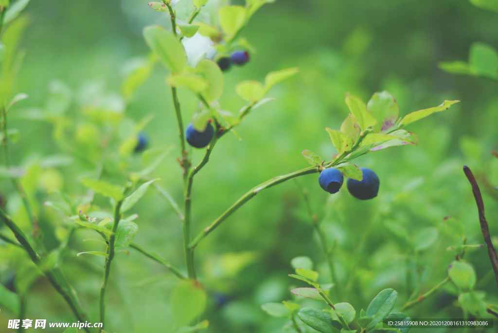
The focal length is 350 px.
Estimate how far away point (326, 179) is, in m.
0.08
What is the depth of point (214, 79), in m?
0.08
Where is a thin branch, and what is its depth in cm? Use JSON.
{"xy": [158, 260], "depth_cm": 9.2}
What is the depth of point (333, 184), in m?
0.08
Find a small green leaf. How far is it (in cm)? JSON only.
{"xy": [426, 112], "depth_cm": 7.9}
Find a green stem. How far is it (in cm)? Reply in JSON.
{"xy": [249, 197], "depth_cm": 8.4}
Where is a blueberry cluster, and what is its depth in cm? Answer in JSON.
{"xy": [352, 185], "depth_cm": 9.0}
